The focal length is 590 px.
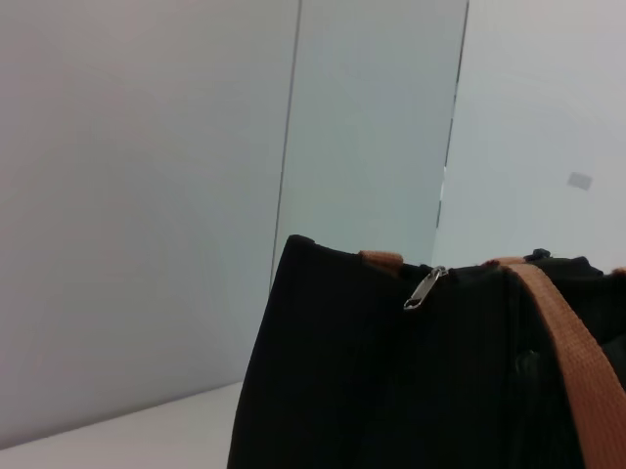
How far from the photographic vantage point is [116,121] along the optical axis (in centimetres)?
47.2

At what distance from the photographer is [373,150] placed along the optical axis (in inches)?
30.80

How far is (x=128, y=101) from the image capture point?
1.568 feet

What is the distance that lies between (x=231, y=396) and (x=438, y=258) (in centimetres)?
48.3

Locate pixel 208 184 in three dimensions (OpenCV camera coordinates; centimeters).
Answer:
(-9.2, -5.0, 56.0)

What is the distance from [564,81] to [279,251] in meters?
0.51

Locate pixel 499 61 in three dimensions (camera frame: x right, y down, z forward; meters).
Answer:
(0.291, -0.268, 0.909)

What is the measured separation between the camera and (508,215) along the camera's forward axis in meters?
0.91

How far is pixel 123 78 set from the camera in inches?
18.54

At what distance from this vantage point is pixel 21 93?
0.41 m

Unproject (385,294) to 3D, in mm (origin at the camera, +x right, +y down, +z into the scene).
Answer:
(35, 25, 263)

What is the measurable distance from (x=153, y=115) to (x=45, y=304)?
6.81 inches

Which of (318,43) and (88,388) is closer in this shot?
(88,388)

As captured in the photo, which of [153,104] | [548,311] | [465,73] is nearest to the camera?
[548,311]

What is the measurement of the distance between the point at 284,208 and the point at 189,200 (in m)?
0.14

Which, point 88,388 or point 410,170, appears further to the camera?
point 410,170

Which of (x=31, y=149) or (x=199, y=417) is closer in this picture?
(x=31, y=149)

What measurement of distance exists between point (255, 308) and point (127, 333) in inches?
6.33

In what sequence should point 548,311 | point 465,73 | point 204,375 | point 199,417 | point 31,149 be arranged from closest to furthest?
point 548,311 → point 31,149 → point 199,417 → point 204,375 → point 465,73

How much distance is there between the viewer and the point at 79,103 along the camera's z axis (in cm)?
44.5

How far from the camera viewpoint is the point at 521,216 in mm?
902

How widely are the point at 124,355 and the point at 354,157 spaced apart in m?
0.38

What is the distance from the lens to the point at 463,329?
23.8 cm
